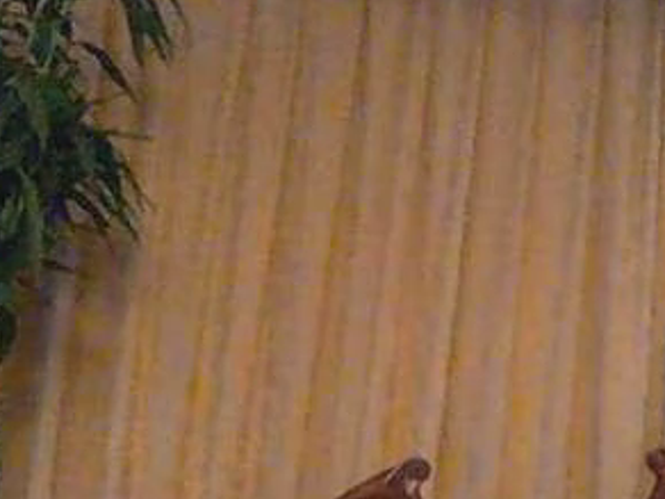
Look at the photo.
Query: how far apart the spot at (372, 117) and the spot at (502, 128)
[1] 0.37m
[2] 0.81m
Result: 1
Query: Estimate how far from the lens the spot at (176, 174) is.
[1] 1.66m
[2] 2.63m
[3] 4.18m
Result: 2
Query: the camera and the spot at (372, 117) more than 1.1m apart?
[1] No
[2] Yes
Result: 2
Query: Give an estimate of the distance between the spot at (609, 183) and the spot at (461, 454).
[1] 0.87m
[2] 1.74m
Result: 1
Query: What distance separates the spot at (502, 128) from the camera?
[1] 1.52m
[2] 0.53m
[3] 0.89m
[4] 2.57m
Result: 4
